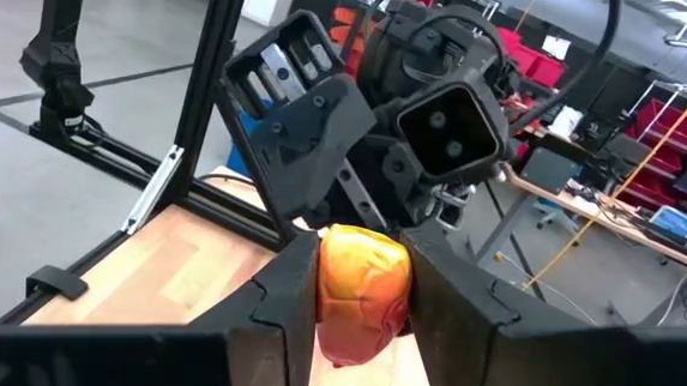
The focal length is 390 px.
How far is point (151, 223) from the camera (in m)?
0.609
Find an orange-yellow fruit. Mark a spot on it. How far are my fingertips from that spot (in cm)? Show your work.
Where the fingertips would meet: at (357, 247), depth ≈ 10.9 cm
Orange-yellow fruit: at (363, 265), depth ≈ 9.1 cm
Ahead = object depth − fingertip depth = 9.1 − 10.9 = -1.8 cm
Right of the fingertips ≈ 0.0 cm
Down from the fingertips ≈ 0.1 cm
Straight-line distance = √(ahead² + right² + down²) = √((-1.8)² + 0.0² + 0.1²) = 1.8 cm
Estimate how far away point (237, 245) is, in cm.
64.3
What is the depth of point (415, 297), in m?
0.089
